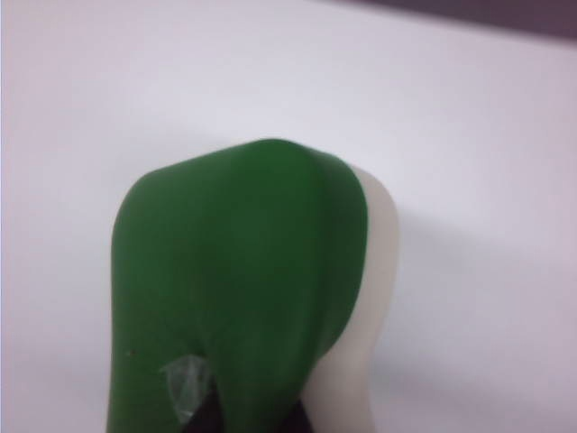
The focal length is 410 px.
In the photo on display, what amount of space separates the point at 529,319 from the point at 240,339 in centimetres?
15.0

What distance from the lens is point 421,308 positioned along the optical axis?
18.6cm

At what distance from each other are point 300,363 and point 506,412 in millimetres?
139

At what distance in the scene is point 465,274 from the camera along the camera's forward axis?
187 mm

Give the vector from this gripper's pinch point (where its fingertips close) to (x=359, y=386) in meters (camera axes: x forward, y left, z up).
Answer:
(0.083, -0.037, -0.037)

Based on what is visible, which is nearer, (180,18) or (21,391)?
(21,391)

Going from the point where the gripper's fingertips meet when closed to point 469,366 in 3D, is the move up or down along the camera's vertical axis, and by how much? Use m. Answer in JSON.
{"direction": "down", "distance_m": 0.030}

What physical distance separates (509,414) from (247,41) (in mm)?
213

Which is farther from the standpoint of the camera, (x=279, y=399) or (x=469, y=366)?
(x=469, y=366)

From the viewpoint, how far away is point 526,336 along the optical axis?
0.600ft

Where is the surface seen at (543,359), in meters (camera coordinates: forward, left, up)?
(0.182, -0.110, -0.064)

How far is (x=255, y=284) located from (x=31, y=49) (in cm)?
20.7

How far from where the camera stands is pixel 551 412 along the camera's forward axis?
0.589ft

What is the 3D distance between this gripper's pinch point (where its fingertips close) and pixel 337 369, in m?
0.087

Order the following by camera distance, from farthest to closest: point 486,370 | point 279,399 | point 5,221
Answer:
point 5,221 > point 486,370 > point 279,399

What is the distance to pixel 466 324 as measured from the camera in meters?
0.185

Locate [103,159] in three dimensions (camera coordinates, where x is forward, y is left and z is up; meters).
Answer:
(0.205, 0.095, 0.028)

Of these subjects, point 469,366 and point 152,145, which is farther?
point 152,145

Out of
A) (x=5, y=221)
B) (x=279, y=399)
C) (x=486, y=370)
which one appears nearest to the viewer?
(x=279, y=399)

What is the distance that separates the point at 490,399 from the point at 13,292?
226mm

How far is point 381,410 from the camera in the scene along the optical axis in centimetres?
18.3

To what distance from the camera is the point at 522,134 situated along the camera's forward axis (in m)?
0.191

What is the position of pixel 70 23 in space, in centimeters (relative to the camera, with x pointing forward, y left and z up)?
(21.9, 11.9, 10.2)

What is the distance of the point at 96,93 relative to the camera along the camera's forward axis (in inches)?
8.29

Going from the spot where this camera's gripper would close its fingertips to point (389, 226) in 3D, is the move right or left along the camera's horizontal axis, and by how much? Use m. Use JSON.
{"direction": "right", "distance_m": 0.053}

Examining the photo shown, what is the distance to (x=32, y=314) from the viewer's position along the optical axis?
0.641 feet

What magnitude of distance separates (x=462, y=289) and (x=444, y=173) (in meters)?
0.053
